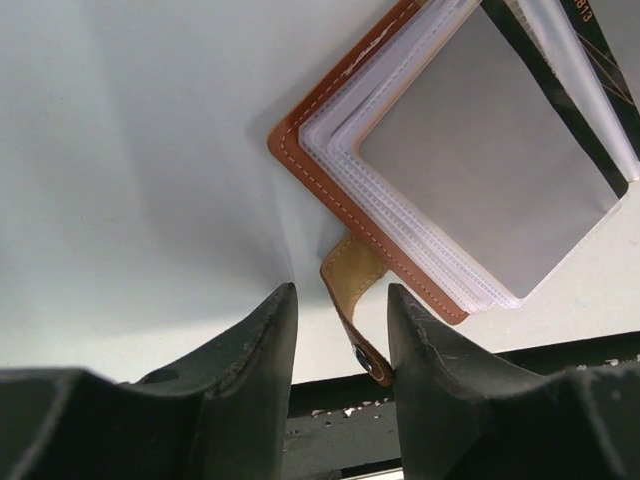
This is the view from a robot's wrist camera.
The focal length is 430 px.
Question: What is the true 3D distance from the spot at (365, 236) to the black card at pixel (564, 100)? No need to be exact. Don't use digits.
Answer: seven centimetres

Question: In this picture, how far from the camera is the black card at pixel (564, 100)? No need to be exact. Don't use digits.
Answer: twelve centimetres

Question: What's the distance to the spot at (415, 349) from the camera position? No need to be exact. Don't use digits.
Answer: nine centimetres

